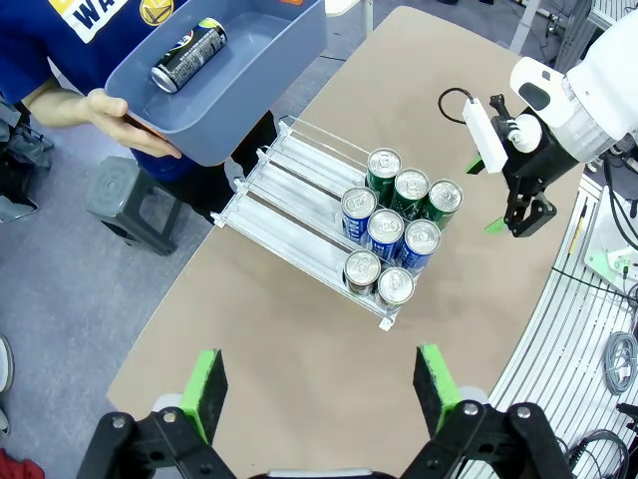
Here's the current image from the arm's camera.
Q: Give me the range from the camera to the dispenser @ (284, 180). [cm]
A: 68 centimeters
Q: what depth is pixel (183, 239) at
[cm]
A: 164 centimeters
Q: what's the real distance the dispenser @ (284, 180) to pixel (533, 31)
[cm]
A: 235 centimeters
